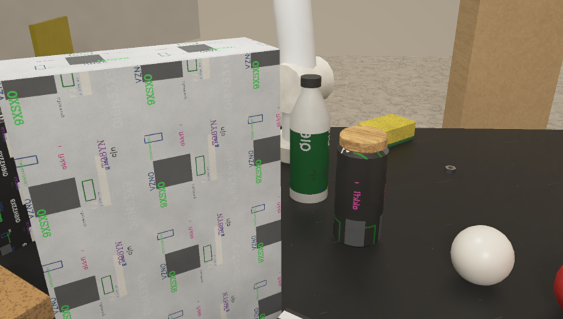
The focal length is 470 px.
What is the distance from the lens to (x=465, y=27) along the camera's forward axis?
1955 millimetres

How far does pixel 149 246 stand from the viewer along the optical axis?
1.174ft

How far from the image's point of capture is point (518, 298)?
1.681 ft

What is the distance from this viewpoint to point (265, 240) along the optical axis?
0.414 m

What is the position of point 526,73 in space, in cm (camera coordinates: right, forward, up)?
(100.4, 190.4, 35.2)

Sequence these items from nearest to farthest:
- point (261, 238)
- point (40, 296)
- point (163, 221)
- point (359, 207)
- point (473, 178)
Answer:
point (163, 221)
point (261, 238)
point (40, 296)
point (359, 207)
point (473, 178)

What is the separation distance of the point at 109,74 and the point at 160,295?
0.604ft

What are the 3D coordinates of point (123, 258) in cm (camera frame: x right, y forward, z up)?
(-11.9, 35.1, -7.5)

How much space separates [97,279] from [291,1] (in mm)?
553

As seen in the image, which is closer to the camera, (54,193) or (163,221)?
(54,193)

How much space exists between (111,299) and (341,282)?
0.892 feet

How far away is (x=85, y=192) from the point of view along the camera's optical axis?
1.043ft

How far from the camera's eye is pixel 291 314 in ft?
1.250

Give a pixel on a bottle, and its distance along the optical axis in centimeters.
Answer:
(309,143), 66.8 centimeters

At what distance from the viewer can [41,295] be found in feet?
1.569

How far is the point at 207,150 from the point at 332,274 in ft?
0.890

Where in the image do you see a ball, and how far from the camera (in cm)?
[482,255], 49.9 cm

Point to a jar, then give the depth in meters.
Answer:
[360,185], 0.558 meters

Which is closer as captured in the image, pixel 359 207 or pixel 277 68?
pixel 277 68

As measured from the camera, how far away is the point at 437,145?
3.012ft
